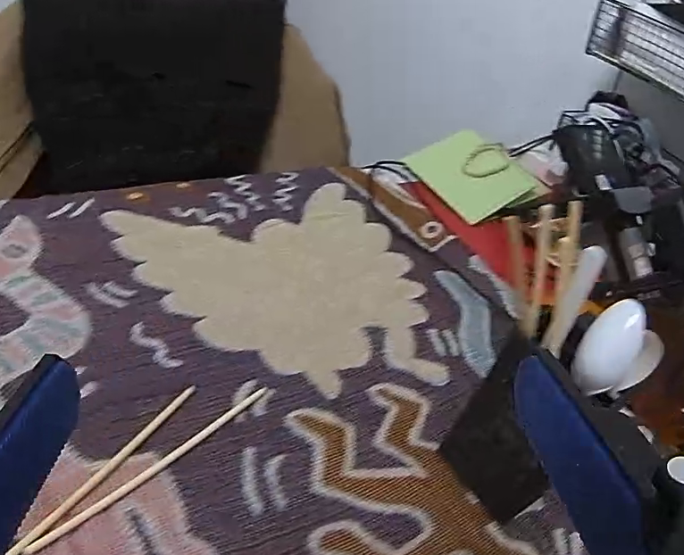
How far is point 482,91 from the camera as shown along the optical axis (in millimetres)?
1114

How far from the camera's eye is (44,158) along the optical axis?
524 millimetres

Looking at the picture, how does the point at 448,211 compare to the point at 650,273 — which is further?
the point at 448,211

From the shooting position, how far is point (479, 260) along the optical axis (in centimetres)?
53.5

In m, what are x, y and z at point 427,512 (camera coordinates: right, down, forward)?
(0.056, 0.150, 0.325)

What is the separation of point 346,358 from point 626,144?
509mm

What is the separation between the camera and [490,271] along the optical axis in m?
0.52

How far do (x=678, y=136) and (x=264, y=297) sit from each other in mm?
716

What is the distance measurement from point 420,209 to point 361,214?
7.2 cm

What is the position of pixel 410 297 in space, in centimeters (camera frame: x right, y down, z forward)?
(6.0, 1.8, 48.6)

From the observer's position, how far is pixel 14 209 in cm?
44.3

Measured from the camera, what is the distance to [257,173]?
2.079 ft

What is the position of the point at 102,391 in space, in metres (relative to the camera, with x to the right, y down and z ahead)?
(-0.156, 0.079, 0.334)

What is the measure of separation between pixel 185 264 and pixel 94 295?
86 millimetres

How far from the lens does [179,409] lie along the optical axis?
13.44 inches

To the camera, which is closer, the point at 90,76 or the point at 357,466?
the point at 357,466

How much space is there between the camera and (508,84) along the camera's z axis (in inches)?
41.23

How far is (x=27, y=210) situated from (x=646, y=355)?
1.645 ft

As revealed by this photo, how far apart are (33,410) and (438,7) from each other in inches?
50.26

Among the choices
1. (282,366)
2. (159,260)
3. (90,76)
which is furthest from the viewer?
(90,76)

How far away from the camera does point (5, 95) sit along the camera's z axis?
0.48 metres

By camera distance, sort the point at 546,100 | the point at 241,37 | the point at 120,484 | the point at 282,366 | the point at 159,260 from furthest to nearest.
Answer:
the point at 546,100
the point at 241,37
the point at 159,260
the point at 282,366
the point at 120,484

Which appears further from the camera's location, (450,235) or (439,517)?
(450,235)
